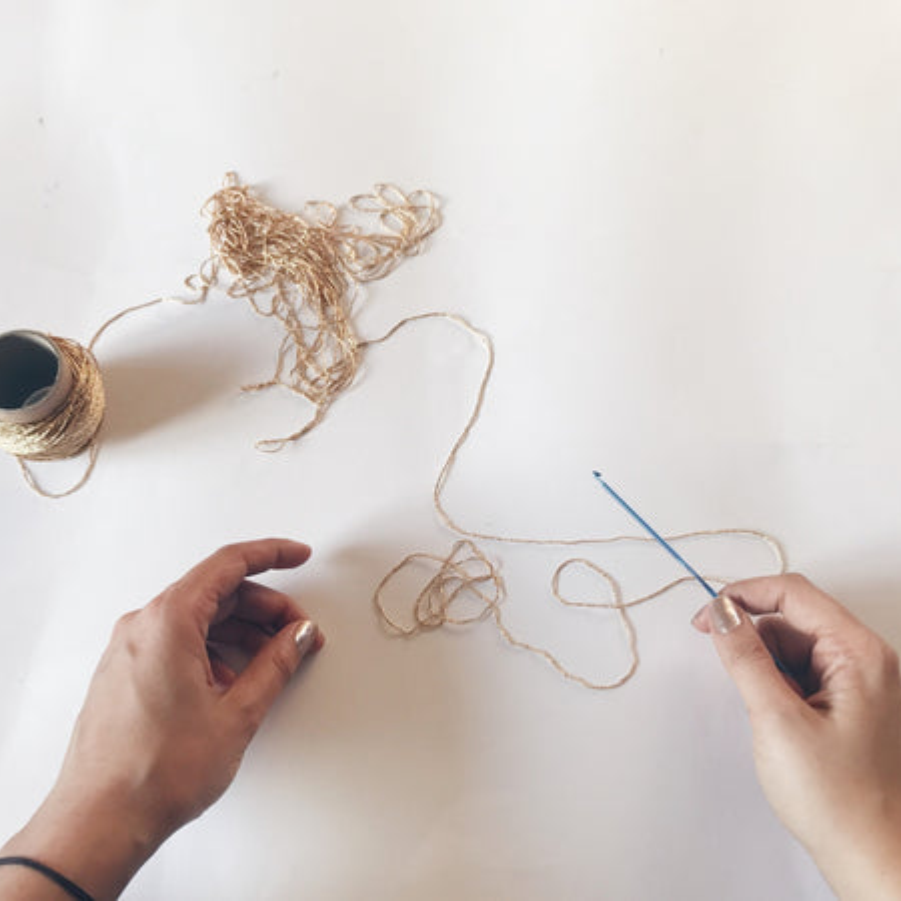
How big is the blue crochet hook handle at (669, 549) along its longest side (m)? 0.136 m.
